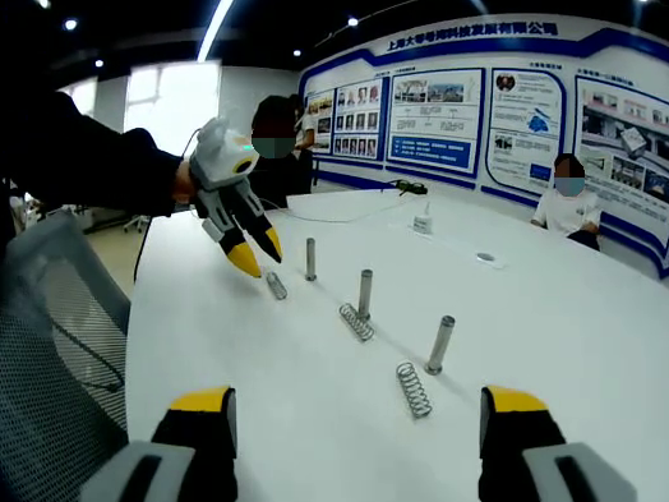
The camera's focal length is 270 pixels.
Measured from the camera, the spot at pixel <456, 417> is 0.164 metres away.
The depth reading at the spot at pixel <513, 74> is 1.478 metres.
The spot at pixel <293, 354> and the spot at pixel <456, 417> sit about 0.154 metres from each other.
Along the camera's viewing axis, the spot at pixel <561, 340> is 0.231 metres out.
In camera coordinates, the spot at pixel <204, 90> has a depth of 3.579 metres.
